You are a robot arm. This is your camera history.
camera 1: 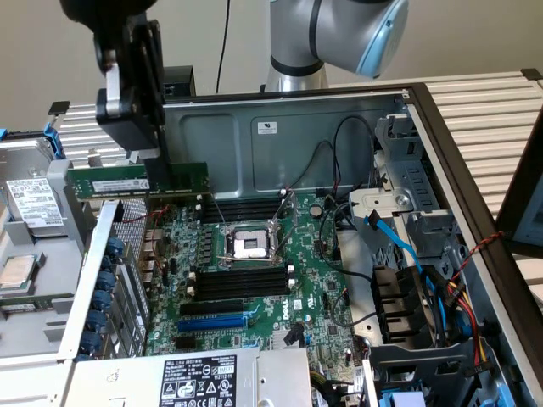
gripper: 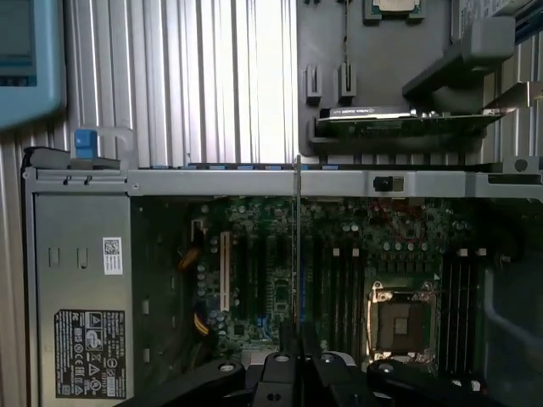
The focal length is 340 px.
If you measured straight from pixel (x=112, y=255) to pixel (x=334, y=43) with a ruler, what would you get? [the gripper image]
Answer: distance from pixel (x=112, y=255) to pixel (x=334, y=43) is roughly 31 centimetres
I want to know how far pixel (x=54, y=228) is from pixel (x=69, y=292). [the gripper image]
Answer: The Euclidean distance from pixel (x=54, y=228) to pixel (x=69, y=292) measures 5 centimetres.
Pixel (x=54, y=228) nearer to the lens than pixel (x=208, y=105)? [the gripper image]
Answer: Yes.
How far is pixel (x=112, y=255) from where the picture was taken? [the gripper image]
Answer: The camera is separated from pixel (x=112, y=255) by 23 centimetres.
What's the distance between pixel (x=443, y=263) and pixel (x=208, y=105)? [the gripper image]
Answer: Pixel (x=443, y=263) and pixel (x=208, y=105) are 32 centimetres apart.
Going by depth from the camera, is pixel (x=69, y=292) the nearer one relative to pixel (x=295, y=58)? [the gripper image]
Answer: Yes.
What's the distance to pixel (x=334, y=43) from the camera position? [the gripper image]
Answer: The distance from the camera to pixel (x=334, y=43) comes out to 37 centimetres.
